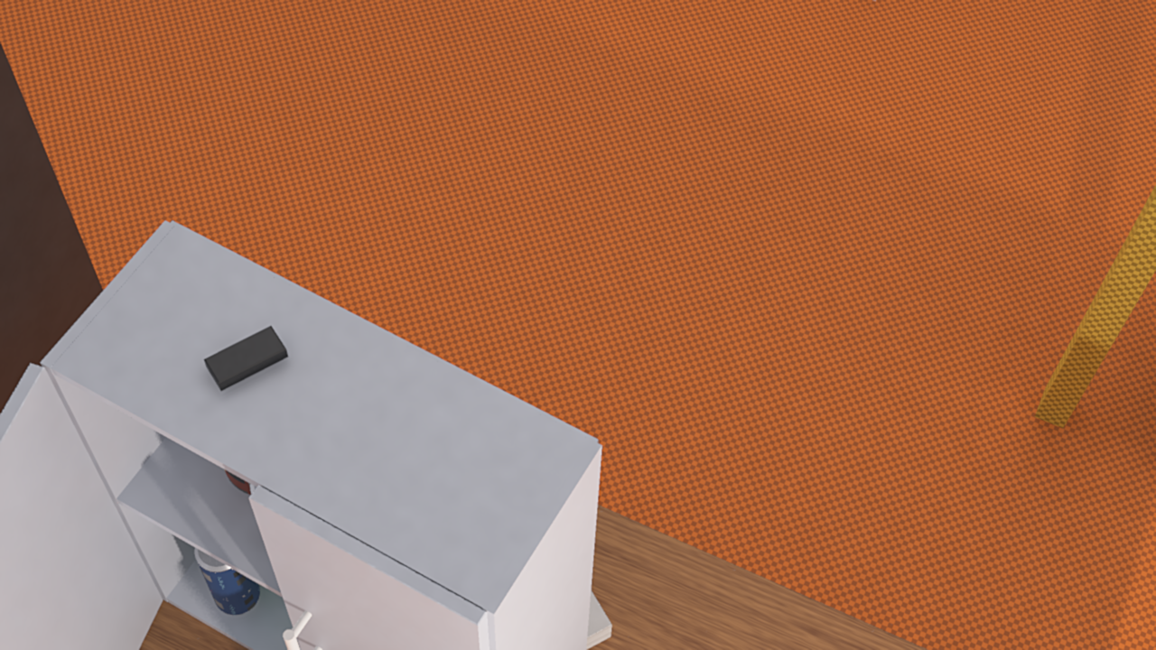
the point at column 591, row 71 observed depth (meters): 3.41
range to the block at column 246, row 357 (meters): 1.41
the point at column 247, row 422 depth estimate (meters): 1.40
